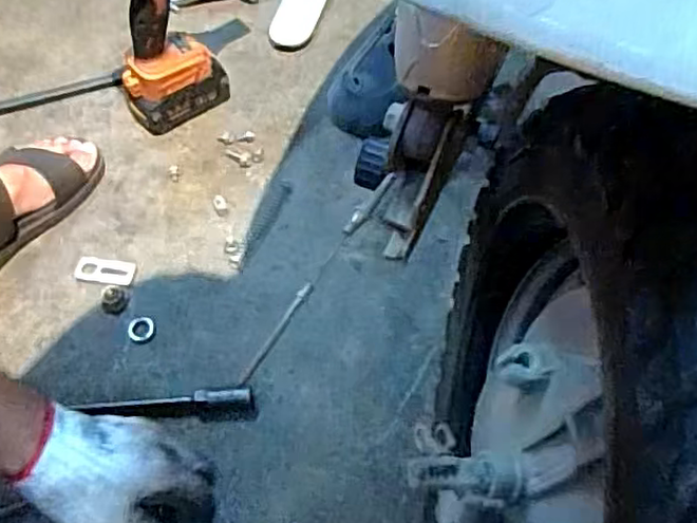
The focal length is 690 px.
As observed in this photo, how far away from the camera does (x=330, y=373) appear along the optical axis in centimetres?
61.8

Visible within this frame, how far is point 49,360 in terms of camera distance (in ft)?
2.02

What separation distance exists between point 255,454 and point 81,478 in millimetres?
191

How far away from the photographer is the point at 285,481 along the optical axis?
0.56m

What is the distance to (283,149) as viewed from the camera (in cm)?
76.5

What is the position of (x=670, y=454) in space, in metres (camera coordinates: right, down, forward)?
(0.089, 0.054, 0.207)

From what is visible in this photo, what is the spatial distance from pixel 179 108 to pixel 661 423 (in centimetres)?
66.6

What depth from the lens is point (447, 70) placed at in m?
0.32

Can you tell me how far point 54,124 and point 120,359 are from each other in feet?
1.13

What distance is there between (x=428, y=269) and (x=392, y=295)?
4.4 cm

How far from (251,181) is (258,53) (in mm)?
208

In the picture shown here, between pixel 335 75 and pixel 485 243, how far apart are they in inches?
16.22

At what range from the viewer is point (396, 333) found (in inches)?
25.16

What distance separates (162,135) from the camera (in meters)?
0.77

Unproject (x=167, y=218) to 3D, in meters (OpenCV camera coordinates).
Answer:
(-0.196, -0.047, 0.709)

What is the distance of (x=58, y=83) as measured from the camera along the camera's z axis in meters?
0.81

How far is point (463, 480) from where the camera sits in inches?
13.67

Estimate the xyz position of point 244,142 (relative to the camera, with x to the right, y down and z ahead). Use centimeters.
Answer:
(-12.2, -13.6, 76.1)
